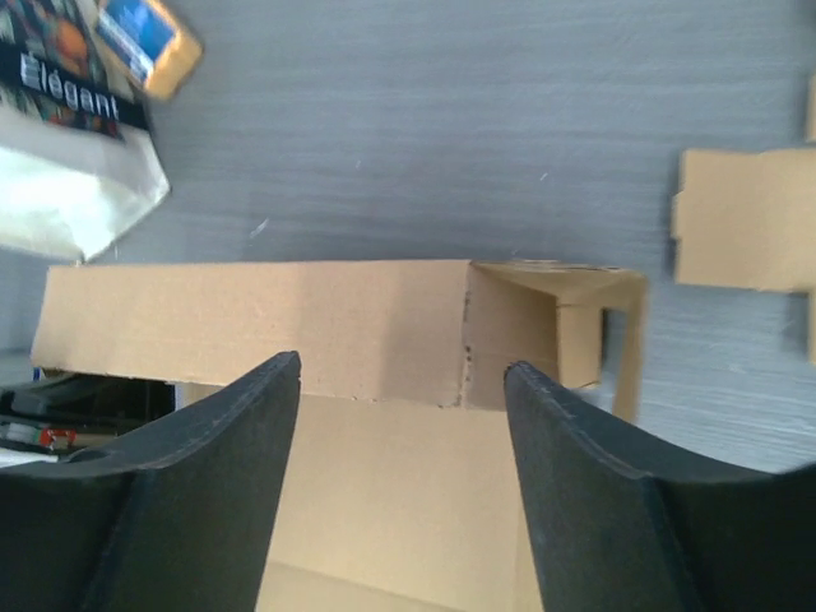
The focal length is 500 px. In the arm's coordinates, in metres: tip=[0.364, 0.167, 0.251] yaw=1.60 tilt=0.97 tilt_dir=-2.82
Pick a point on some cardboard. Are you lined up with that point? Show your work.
Cardboard: pixel (743, 226)
Spot straight below the gripper: (452, 356)
Error right in the image ≈ 0.135 m
Error up in the image ≈ 0.076 m
Image right, in the arm's axes = (cos(yaw), sin(yaw)) = (cos(1.60), sin(1.60)) = (-0.029, 1.000)
Image up, in the arm's axes = (-sin(yaw), cos(yaw)) = (-1.000, -0.029)
Move = error right × image right + error up × image up = 0.135 × (-0.029, 1.000) + 0.076 × (-1.000, -0.029) = (-0.080, 0.133) m
Goal = tip + move = (0.364, 0.167) + (-0.080, 0.133) = (0.284, 0.300) m
Distance to move = √((-0.080)² + 0.133²) = 0.155 m
Lined up (within 0.02 m)? 0.155 ≥ 0.02, so no
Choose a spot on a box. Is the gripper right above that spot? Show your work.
Box: pixel (400, 515)
Spot straight below the gripper: (452, 356)
Error right in the image ≈ -0.104 m
Error up in the image ≈ -0.143 m
Image right, in the arm's axes = (cos(yaw), sin(yaw)) = (cos(1.60), sin(1.60)) = (-0.029, 1.000)
Image up, in the arm's axes = (-sin(yaw), cos(yaw)) = (-1.000, -0.029)
Move = error right × image right + error up × image up = -0.104 × (-0.029, 1.000) + (-0.143) × (-1.000, -0.029) = (0.146, -0.100) m
Goal = tip + move = (0.364, 0.167) + (0.146, -0.100) = (0.510, 0.067) m
Distance to move = √(0.146² + (-0.100)²) = 0.177 m
Lined up (within 0.02 m)? 0.177 ≥ 0.02, so no
